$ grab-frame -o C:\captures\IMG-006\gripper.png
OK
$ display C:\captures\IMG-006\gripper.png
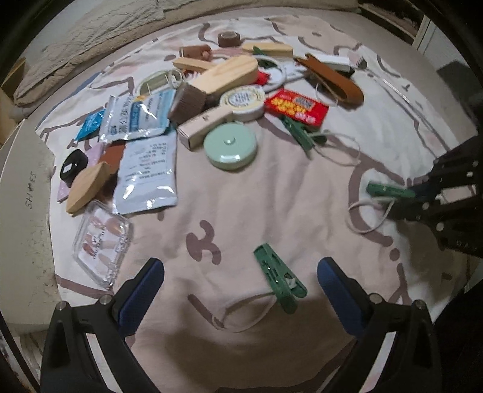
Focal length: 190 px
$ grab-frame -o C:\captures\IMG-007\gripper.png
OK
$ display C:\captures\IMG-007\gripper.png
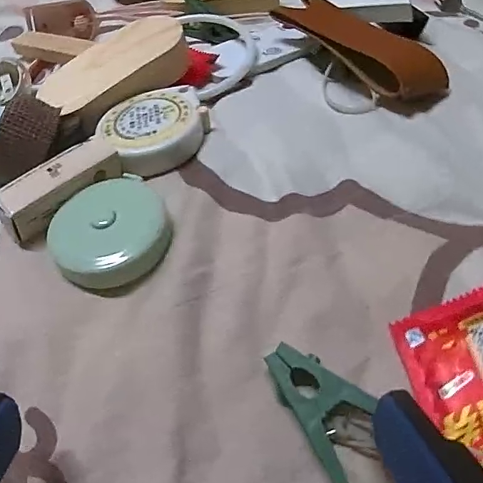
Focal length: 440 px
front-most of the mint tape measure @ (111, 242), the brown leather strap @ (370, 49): the mint tape measure
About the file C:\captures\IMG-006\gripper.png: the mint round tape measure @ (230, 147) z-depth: 15.2 centimetres
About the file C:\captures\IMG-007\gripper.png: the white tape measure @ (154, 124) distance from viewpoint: 18.9 centimetres
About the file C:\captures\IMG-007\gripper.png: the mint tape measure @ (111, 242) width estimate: 4.8 centimetres
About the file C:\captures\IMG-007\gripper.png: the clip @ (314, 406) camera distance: 12.2 centimetres
